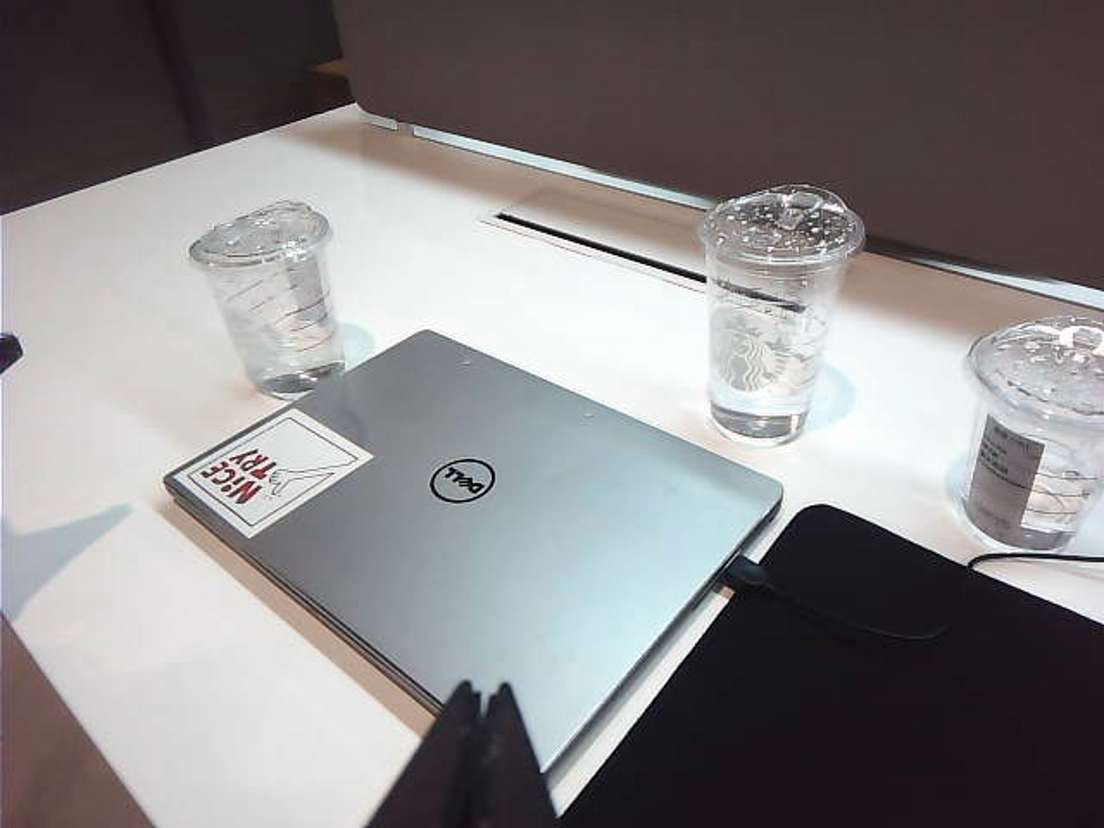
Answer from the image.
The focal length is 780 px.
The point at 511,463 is 2 cm above the work surface.
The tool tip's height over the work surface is 25 cm.
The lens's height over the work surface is 34 cm.
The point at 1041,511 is 3 cm above the work surface.
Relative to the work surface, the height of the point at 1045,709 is 0 cm.
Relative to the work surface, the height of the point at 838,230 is 14 cm.
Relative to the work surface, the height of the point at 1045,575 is 0 cm.
